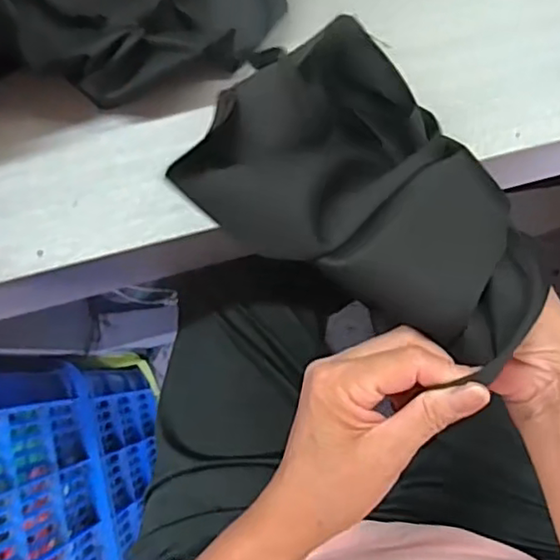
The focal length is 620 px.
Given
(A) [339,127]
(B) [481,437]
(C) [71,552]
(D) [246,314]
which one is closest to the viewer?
(A) [339,127]

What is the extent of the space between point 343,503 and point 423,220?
0.477 ft

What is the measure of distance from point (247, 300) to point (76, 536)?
434 mm

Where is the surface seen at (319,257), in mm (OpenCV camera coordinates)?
(21, -11, 292)

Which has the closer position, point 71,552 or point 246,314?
point 246,314

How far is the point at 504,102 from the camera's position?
43.0 cm

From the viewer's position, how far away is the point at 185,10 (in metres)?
0.43

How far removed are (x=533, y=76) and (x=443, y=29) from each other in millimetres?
77

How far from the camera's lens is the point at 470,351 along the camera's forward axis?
12.60 inches

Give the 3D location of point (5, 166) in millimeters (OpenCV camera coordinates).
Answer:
(-181, -78, 462)

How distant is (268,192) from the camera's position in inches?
11.39

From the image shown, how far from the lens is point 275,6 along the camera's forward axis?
0.44 meters

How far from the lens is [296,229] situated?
0.29 meters

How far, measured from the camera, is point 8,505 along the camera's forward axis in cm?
68.1

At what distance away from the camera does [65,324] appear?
2.967 feet

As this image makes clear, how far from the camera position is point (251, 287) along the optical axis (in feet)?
1.86

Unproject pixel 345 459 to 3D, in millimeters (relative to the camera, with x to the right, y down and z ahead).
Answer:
(34, 86, 300)

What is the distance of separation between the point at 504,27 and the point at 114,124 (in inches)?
11.62

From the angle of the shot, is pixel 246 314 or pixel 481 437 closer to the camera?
pixel 481 437

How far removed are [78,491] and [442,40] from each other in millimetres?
691

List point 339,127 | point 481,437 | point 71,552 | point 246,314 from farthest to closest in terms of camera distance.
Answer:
point 71,552, point 246,314, point 481,437, point 339,127

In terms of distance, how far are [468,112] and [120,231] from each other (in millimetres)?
258
